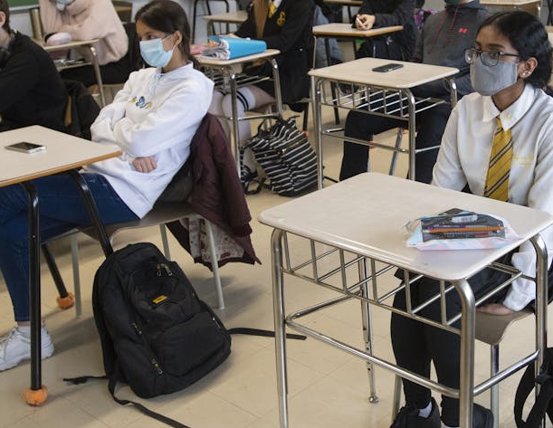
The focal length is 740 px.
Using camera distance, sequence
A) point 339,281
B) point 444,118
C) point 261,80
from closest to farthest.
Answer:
point 339,281
point 444,118
point 261,80

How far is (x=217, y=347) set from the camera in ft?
7.58

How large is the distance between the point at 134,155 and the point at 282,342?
98 cm

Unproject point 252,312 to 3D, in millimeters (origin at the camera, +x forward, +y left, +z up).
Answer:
(2696, 85, -356)

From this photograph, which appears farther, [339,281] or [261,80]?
[261,80]

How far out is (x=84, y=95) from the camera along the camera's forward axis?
3135 millimetres

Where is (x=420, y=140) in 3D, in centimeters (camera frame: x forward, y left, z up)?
(337, -66, 33)

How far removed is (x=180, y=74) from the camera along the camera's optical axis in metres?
2.55

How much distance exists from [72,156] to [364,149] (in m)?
1.72

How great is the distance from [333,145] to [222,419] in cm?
282

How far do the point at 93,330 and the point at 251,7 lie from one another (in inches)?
99.6

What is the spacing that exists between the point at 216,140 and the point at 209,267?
23.1 inches

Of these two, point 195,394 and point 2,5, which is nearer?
point 195,394

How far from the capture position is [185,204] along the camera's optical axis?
2.53 metres

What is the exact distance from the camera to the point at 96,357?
2.48m

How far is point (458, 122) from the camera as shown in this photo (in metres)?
1.88

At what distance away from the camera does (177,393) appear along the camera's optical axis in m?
2.24

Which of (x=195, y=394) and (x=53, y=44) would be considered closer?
(x=195, y=394)

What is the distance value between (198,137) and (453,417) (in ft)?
4.01

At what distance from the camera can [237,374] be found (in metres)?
2.31

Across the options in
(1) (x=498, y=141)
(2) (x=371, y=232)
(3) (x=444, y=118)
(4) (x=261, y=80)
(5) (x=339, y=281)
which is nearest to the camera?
(2) (x=371, y=232)

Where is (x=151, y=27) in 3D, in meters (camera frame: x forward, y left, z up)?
(2.53, 0.43, 0.64)

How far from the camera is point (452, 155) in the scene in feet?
6.22
